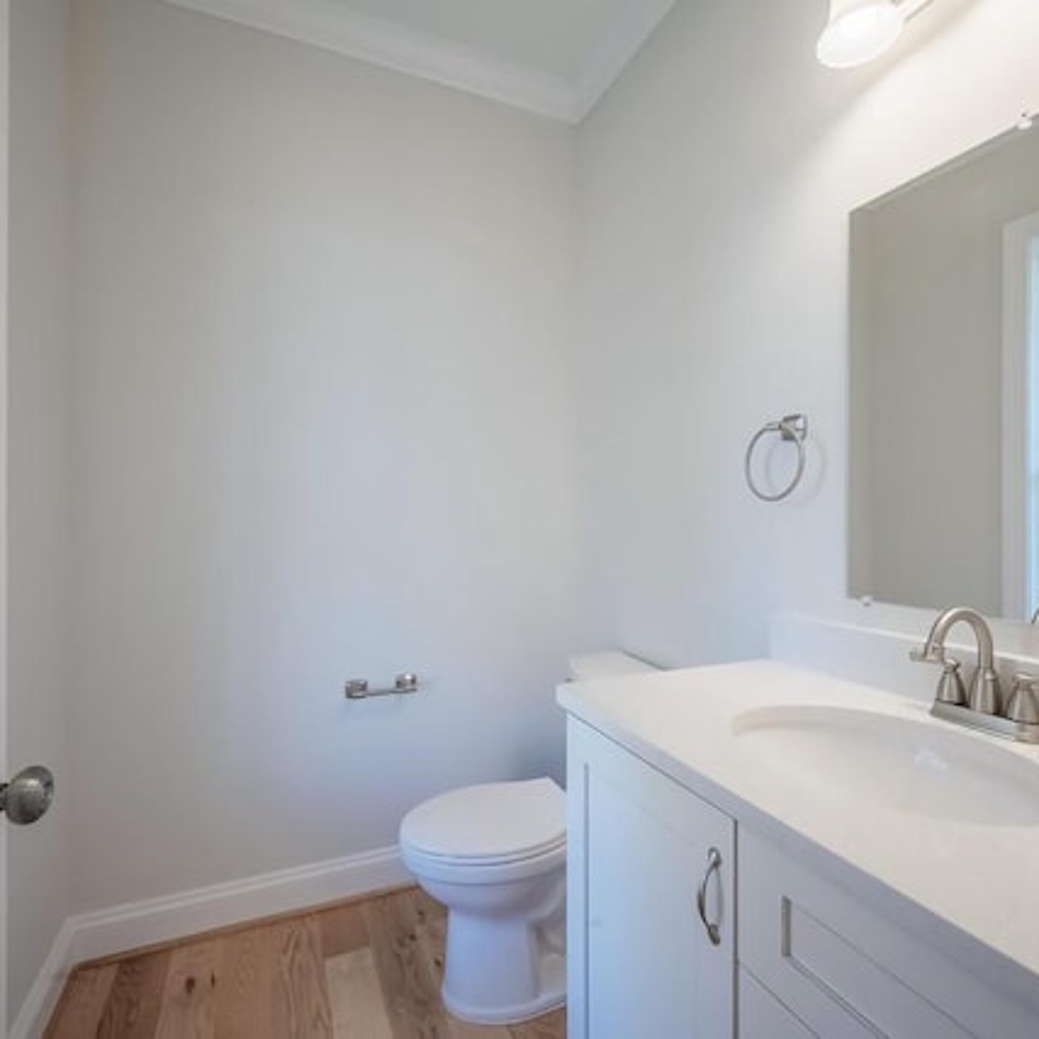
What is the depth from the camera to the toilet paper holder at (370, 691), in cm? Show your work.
Edge pixels: (343, 691), (420, 683)
Physical span across the view ≈ 24.4 cm
Span in the image = √((420 - 343)² + (691 - 683)²) = 77 px
Focal length ≈ 590 px
Distance from the camera = focal length × physical span / span in the image = 590 × 24.4 / 77 = 187.0 cm
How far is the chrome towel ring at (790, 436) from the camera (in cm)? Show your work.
Edge pixels: (776, 419), (775, 502)
Physical span across the view ≈ 18.0 cm
Span in the image = √((776 - 775)² + (502 - 419)²) = 83 px
Distance from the camera = focal length × physical span / span in the image = 590 × 18.0 / 83 = 128.0 cm
